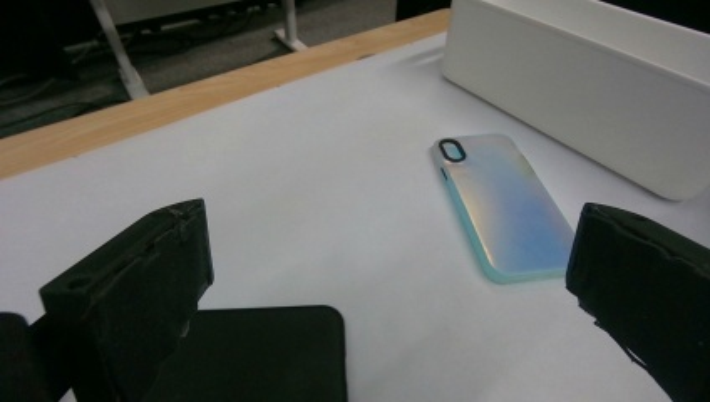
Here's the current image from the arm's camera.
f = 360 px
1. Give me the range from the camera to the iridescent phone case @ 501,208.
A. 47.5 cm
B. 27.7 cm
B. 27.7 cm
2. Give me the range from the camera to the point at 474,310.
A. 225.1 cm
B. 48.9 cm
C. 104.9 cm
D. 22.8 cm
D. 22.8 cm
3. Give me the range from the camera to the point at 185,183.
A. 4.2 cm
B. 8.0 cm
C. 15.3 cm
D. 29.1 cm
D. 29.1 cm
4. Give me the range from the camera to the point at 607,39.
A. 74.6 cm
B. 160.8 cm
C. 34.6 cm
C. 34.6 cm
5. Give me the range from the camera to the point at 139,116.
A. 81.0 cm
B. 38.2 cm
B. 38.2 cm
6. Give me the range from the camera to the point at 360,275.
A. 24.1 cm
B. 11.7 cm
A. 24.1 cm
